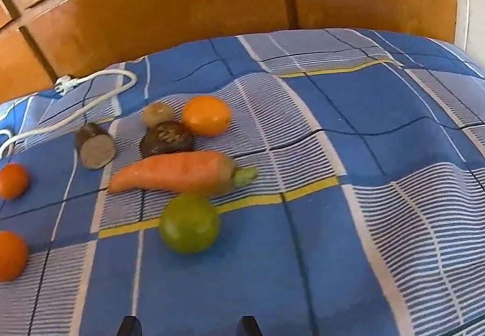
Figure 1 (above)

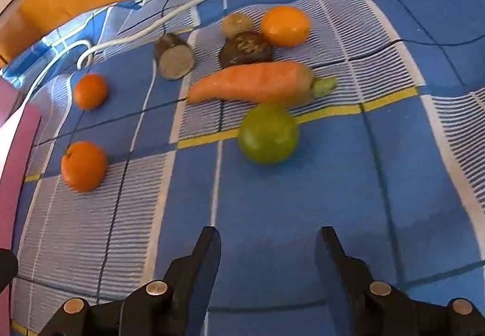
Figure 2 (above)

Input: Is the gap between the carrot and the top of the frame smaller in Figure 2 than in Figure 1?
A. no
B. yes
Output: B.
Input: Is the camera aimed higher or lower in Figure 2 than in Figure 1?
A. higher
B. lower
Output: B.
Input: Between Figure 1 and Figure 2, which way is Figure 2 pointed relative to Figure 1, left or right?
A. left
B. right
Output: A.
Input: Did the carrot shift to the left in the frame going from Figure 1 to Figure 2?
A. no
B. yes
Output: A.
